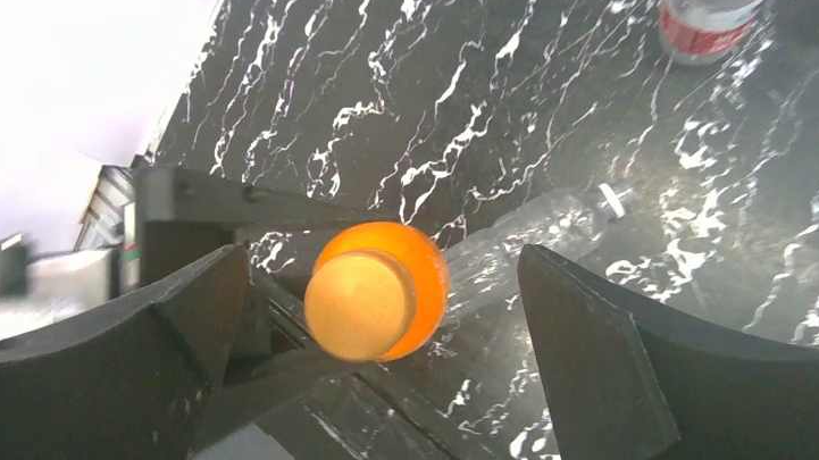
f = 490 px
the orange bottle is the destination; in depth from the camera, the red label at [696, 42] goes closer
Best lateral move for the gripper to clear the red label: left.
The orange bottle, compared to the red label, appears on the left side in the image.
Vertical direction in the photo, the red label to the orange bottle: down.
